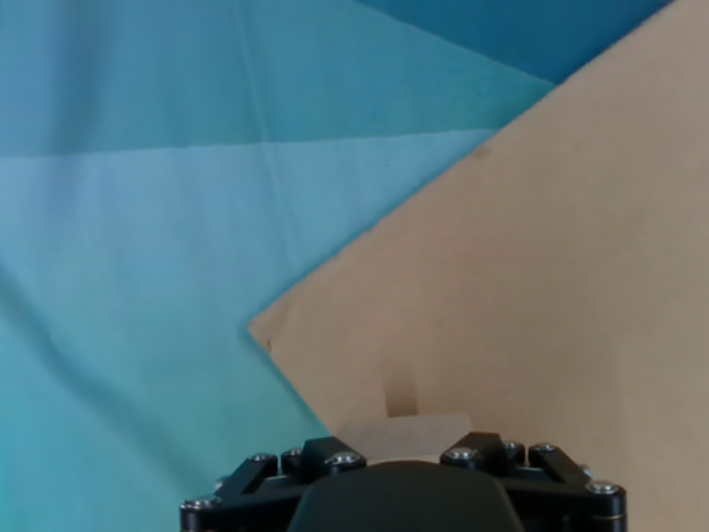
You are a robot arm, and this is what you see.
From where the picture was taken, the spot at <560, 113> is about 31.9 centimetres away.
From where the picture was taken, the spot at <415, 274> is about 33.1 centimetres away.
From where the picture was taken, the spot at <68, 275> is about 35.3 centimetres away.
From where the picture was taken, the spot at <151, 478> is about 35.7 centimetres away.
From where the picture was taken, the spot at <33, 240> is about 35.3 centimetres away.
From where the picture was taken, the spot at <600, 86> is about 31.6 centimetres away.
